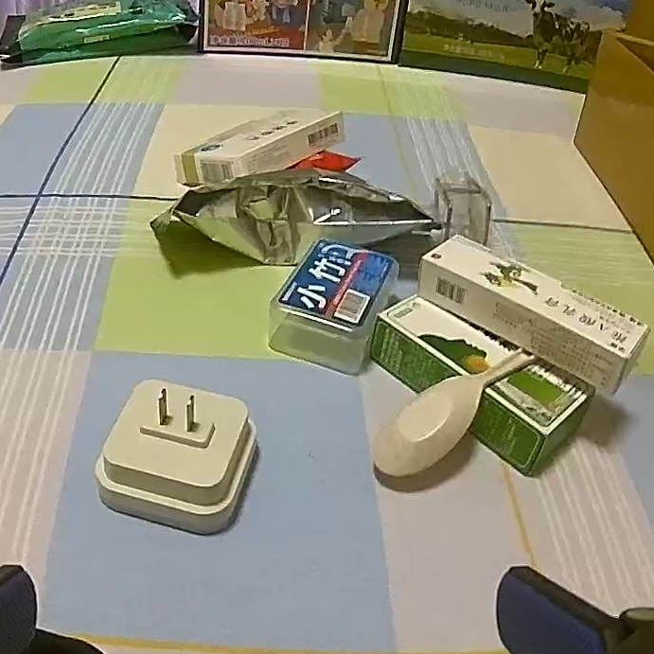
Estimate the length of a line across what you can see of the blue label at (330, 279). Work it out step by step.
Actual size ≈ 5.0 cm
Endpoints: (296, 269), (379, 295)
Size in pixels = sqrt((379 - 296)^2 + (295 - 269)^2) = 87 px
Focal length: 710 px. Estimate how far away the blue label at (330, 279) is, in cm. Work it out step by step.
Distance from the camera = focal length * actual size / size in pixels = 710 * 5.0 / 87 = 40.8 cm
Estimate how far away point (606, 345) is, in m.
0.32
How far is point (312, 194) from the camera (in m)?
0.44
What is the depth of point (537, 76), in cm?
73.9
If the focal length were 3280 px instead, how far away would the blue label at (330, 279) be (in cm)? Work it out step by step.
Distance from the camera = focal length * actual size / size in pixels = 3280 * 5.0 / 87 = 188.5 cm
